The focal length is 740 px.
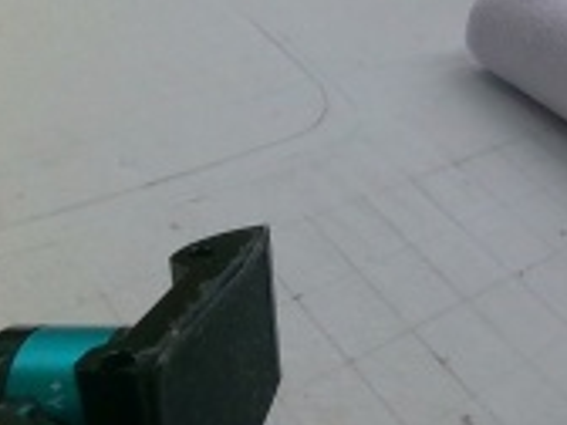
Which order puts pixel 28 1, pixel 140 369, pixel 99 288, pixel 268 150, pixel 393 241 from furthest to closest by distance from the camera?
pixel 28 1 → pixel 268 150 → pixel 393 241 → pixel 99 288 → pixel 140 369

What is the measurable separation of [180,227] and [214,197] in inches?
0.61

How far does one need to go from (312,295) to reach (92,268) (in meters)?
0.054

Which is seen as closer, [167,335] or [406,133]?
[167,335]

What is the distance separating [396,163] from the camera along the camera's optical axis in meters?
0.238

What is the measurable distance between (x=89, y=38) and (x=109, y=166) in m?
0.070

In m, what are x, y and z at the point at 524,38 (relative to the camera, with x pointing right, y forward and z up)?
(0.086, 0.255, 0.063)

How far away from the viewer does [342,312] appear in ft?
0.621

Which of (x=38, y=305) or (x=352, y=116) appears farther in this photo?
(x=352, y=116)

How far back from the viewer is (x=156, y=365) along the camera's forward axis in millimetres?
68

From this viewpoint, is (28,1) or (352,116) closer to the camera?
(352,116)

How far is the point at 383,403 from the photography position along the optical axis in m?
0.169

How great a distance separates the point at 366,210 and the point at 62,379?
14.8 centimetres

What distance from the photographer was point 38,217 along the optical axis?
0.680 ft

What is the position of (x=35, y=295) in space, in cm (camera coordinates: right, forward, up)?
(-5.6, 18.8, -2.0)

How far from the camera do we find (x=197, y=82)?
0.262 m

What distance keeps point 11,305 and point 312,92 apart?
0.124 m

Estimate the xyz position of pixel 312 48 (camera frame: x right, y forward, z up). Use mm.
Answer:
(12, 287, 62)

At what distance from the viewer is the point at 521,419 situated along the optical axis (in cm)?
16.7

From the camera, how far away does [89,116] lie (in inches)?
9.53

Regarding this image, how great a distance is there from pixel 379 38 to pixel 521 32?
63mm

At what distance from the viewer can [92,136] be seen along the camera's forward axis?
0.770 feet

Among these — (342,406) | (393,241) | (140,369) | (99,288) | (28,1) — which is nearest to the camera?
(140,369)
